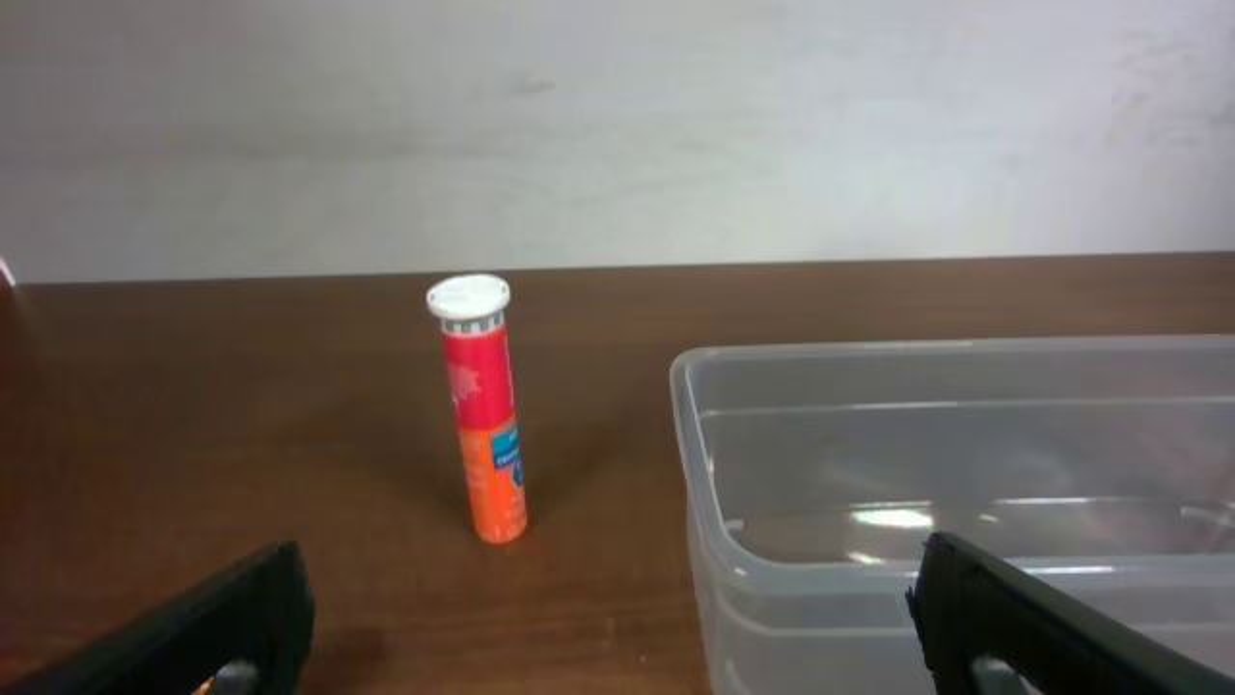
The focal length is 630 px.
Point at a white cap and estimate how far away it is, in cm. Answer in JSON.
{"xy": [469, 298], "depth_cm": 26.4}
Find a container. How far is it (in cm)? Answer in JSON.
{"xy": [1044, 446], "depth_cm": 33.1}
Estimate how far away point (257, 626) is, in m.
0.081
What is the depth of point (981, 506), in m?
0.345
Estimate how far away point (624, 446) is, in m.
0.392
